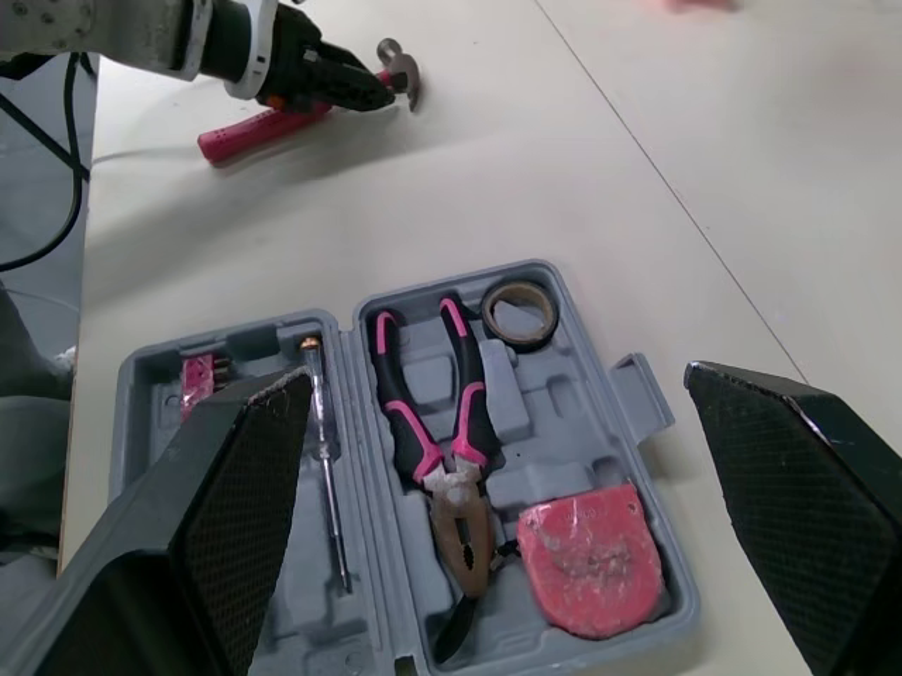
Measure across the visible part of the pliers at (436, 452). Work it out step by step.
Real size ≈ 5.2 cm
Endpoints: (394, 462), (498, 439)
Apparent size = sqrt((498 - 394)^2 + (462 - 439)^2) = 107 px
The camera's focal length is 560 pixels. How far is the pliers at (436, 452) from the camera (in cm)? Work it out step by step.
Distance from the camera = focal length * real size / apparent size = 560 * 5.2 / 107 = 27.2 cm
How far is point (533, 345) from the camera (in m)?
0.30
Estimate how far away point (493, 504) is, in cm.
25.7
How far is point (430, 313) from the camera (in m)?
0.32
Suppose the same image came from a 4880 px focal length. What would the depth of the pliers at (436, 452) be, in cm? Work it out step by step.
Distance from the camera = focal length * real size / apparent size = 4880 * 5.2 / 107 = 237.2 cm
